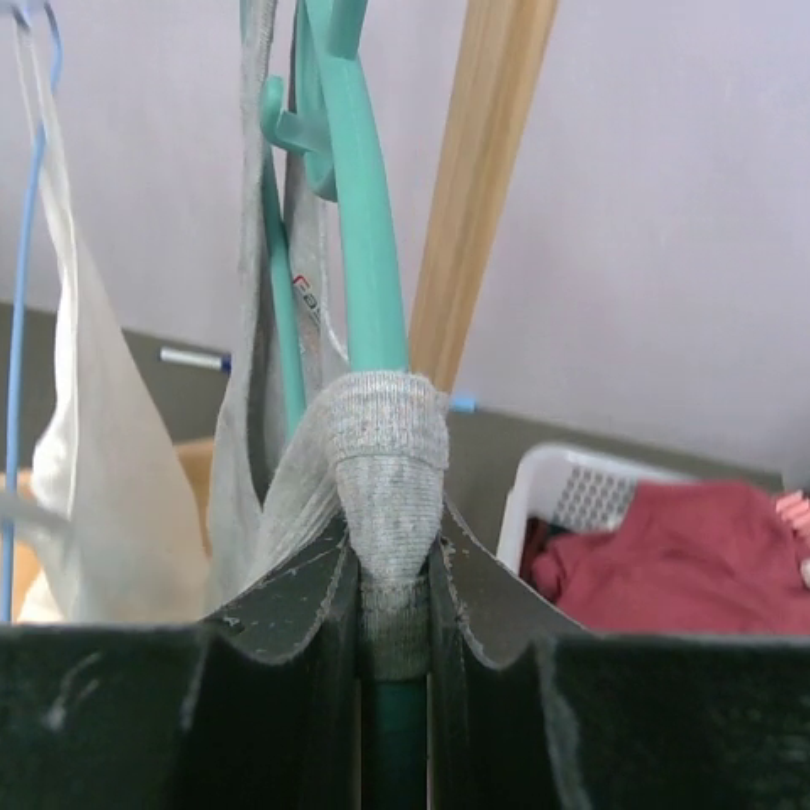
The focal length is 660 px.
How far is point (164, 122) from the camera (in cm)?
54.7
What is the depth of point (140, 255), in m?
0.66
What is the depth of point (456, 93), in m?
0.30
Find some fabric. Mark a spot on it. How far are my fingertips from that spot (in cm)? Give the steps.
Where the fingertips would meet: at (398, 500), depth ≈ 14.9 cm
Fabric: at (702, 557), depth ≈ 54.0 cm
Forward = object depth − fingertip depth = 54.0 − 14.9 = 39.1 cm
Right of the fingertips ≈ 24.0 cm
Down from the fingertips ≈ 10.1 cm
Total distance = √(forward² + right² + down²) = √(39.1² + 24.0² + 10.1²) = 47.0 cm
